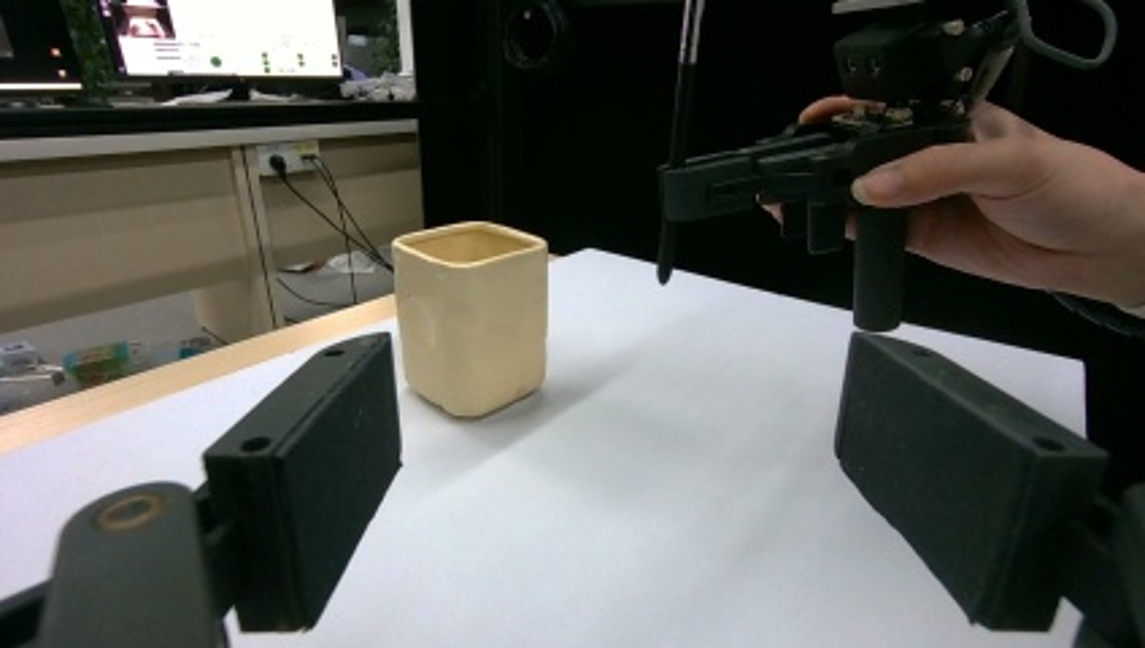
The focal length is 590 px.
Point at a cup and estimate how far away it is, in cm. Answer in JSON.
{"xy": [473, 317], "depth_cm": 34.8}
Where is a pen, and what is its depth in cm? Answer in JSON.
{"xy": [676, 139], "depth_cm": 26.7}
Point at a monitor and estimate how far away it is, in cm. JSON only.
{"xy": [225, 36], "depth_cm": 164.7}
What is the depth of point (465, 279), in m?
0.34
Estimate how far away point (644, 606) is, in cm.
25.6
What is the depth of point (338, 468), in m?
0.08
